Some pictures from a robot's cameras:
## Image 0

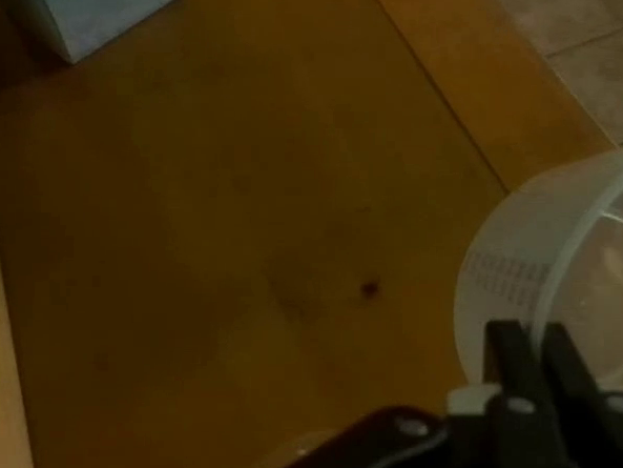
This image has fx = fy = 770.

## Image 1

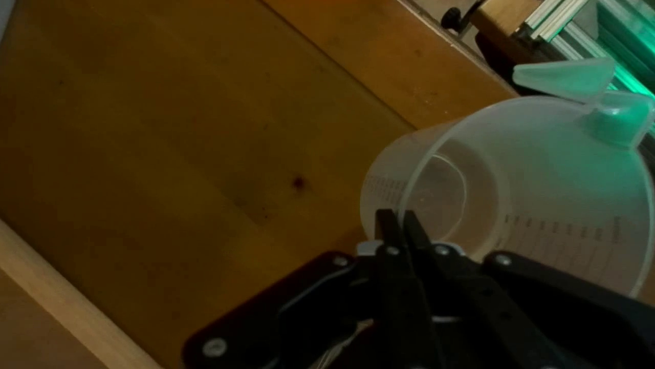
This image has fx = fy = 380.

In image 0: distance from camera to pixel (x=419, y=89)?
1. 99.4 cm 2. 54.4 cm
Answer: 2.
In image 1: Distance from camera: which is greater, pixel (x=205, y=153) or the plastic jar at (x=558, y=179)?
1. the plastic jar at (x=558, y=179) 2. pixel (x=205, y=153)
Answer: 2.
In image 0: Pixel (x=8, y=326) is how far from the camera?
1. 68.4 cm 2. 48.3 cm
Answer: 2.
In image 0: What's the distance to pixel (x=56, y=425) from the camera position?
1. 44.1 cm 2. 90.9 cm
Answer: 1.
